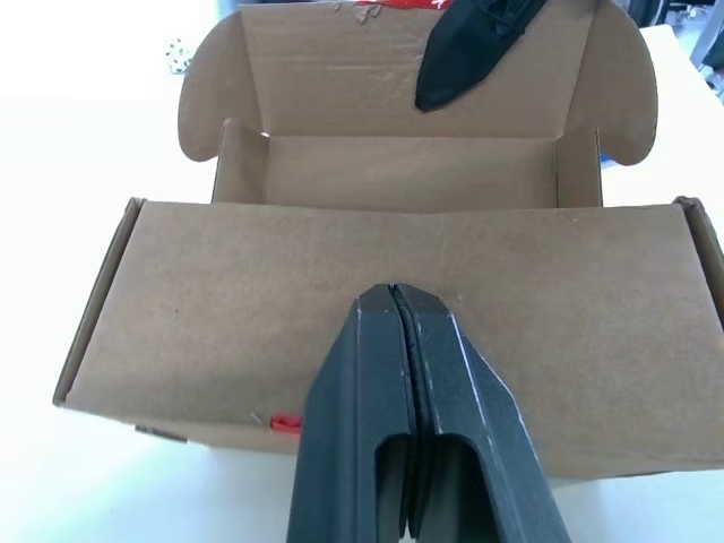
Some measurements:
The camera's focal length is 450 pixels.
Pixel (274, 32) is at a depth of 25.0 cm.
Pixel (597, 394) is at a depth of 9.5 cm.
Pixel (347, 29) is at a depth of 24.6 cm.
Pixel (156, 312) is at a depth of 11.2 cm.
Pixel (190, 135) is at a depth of 26.0 cm.
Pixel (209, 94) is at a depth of 25.5 cm.
